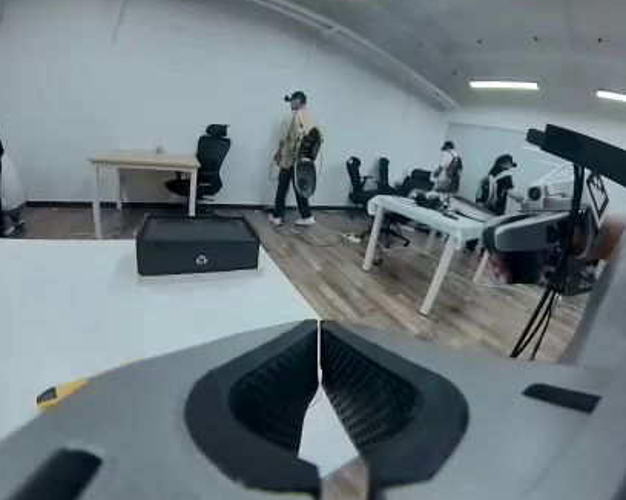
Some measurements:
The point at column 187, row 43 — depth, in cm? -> 181.7 cm
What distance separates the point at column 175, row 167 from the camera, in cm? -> 173.3 cm
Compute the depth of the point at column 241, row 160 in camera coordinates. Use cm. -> 283.5 cm
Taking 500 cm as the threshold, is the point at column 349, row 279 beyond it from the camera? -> nope
